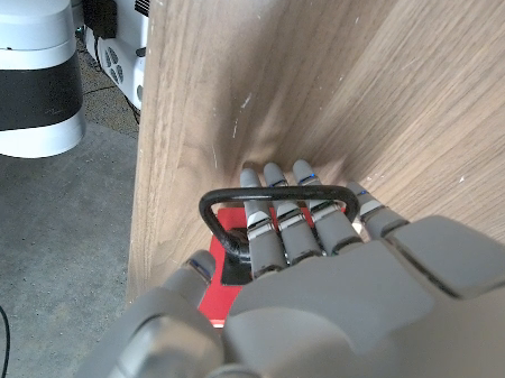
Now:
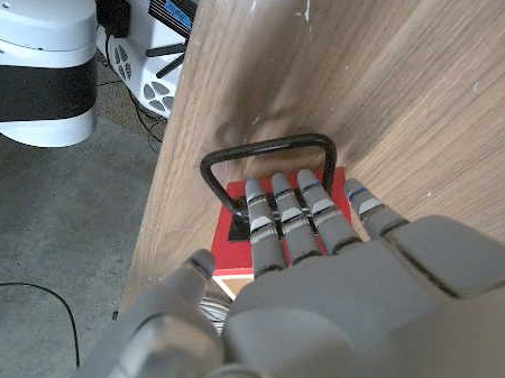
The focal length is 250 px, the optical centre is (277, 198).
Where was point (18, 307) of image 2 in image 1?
[25, 324]
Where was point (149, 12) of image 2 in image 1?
[136, 9]
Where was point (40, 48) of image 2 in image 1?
[9, 48]
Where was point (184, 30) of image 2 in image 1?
hidden
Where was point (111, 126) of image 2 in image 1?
[110, 133]
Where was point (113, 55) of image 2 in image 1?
[104, 58]
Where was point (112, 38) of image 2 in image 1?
[101, 40]
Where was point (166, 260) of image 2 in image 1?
[163, 271]
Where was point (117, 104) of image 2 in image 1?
[114, 111]
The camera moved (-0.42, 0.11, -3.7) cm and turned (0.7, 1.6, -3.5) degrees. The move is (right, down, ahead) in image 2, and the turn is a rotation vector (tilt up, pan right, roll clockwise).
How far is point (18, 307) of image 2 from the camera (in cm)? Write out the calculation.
Match in image 1: (25, 324)
Lens distortion: small, but non-square pixels can throw off triangulation
Estimated depth ≈ 73.5 cm
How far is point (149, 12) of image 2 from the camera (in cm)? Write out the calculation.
Match in image 1: (136, 9)
Lens distortion: small, but non-square pixels can throw off triangulation
Estimated depth ≈ 61.3 cm
